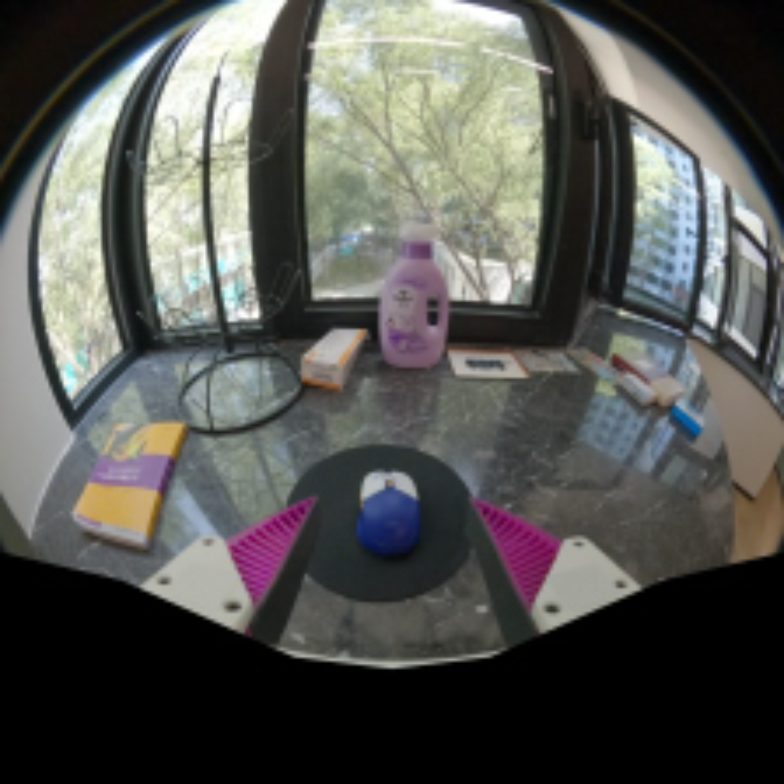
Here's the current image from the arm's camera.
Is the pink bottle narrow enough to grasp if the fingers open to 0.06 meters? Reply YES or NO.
NO

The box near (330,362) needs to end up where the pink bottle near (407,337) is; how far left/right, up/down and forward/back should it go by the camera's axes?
0.131 meters to the right, 0.050 meters up, 0.052 meters forward

